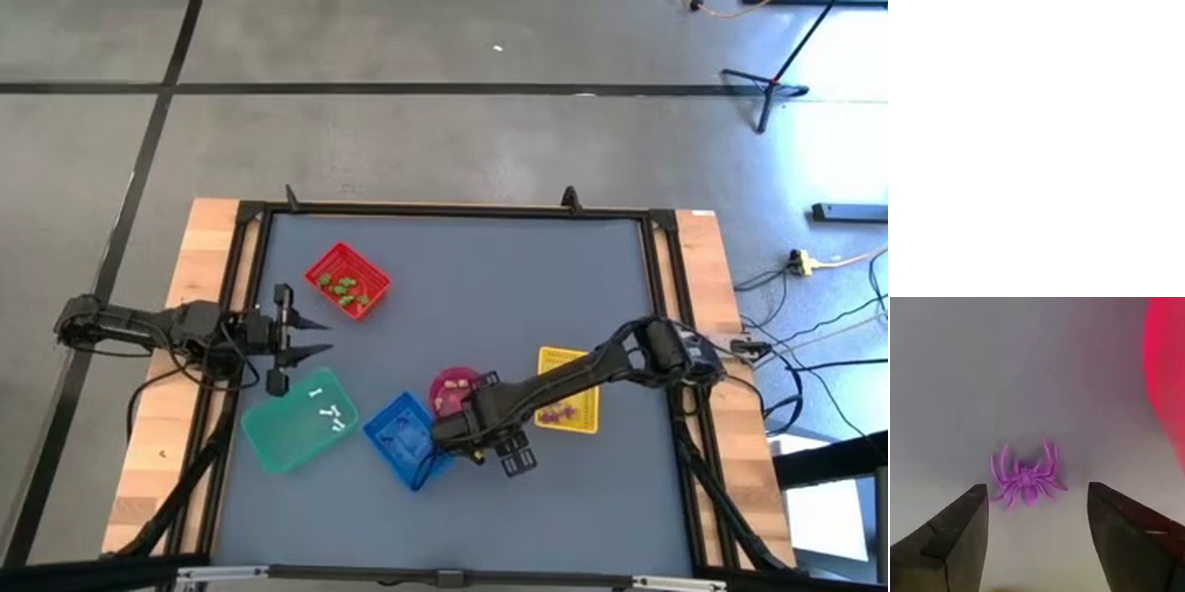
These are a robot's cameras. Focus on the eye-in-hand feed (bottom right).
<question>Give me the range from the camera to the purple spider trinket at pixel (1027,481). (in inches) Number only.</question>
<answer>4.5</answer>
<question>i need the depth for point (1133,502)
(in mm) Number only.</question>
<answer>89</answer>
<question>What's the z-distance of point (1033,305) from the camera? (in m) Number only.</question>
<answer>0.084</answer>
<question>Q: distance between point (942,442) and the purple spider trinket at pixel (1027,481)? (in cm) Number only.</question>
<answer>3.5</answer>
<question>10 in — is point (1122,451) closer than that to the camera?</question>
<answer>yes</answer>
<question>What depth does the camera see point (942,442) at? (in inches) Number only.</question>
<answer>4.0</answer>
